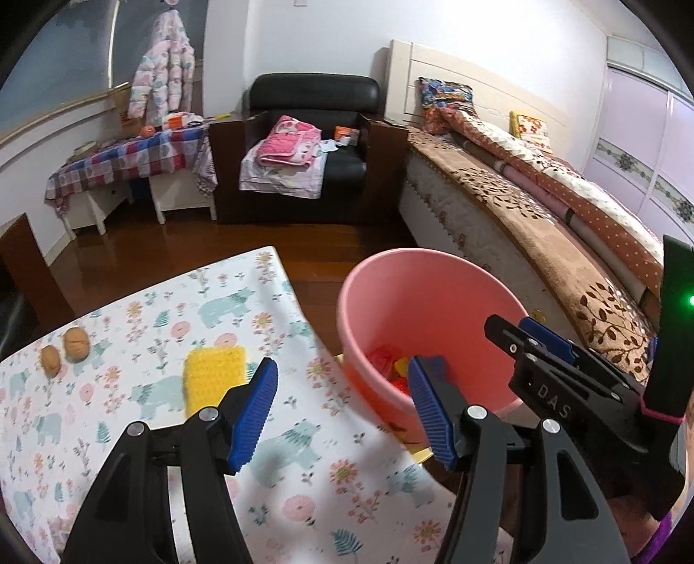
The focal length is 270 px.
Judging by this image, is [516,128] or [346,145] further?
[516,128]

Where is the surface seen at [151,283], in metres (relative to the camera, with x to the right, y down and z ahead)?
(-0.845, -0.047, 0.950)

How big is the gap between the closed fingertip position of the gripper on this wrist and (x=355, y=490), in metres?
0.115

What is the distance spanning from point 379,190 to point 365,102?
0.679 m

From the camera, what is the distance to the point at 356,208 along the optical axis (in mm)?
1256

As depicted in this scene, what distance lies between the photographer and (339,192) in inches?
46.93

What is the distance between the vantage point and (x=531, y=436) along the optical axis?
0.064m

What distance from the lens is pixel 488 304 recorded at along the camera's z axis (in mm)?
312

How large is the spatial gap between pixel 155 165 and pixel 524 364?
150.2 cm

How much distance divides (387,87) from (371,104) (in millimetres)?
169

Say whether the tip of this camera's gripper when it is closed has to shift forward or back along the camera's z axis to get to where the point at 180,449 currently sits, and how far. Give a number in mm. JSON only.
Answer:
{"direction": "back", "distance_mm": 76}

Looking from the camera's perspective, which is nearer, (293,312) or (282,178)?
(293,312)

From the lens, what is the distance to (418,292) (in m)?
0.357

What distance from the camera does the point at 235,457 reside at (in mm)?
62

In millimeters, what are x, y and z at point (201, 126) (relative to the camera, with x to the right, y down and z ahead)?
(-691, -811, 961)

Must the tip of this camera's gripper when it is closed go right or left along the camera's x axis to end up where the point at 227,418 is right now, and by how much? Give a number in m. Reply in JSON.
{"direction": "left", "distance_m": 0.038}

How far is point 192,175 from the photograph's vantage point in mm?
1094

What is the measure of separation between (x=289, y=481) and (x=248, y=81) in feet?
6.458

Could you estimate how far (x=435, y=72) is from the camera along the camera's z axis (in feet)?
3.953

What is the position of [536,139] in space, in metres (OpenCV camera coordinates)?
(1.421, -1.148, 1.352)

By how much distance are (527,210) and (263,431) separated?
779 millimetres

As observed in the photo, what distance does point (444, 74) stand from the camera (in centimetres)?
120.9

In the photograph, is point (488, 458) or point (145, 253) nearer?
point (488, 458)

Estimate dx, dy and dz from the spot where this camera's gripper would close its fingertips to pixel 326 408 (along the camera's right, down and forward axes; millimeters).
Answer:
(-15, 60, 77)

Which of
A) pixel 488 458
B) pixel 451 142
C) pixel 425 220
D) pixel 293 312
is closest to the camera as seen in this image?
pixel 488 458

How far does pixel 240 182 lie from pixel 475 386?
116.9 cm

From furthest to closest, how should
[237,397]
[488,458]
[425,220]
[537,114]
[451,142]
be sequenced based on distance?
[537,114]
[451,142]
[425,220]
[237,397]
[488,458]
